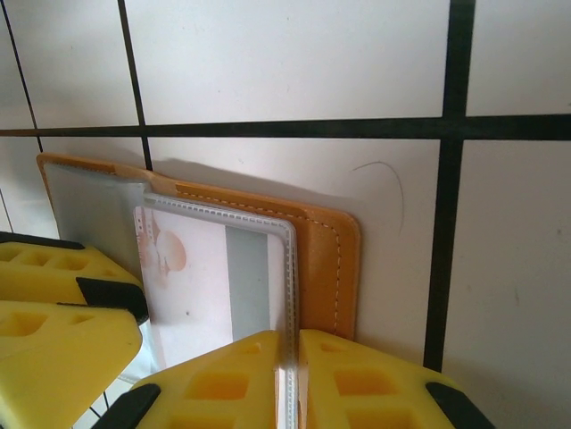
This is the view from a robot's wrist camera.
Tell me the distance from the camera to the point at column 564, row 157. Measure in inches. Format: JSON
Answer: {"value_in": 2.1}
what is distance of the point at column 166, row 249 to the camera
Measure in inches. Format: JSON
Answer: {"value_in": 4.4}
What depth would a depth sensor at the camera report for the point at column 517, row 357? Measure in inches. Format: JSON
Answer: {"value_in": 2.6}
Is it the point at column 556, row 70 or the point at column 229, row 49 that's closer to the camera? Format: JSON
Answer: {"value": "point at column 556, row 70"}
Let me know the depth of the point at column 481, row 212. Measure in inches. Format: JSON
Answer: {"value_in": 2.5}
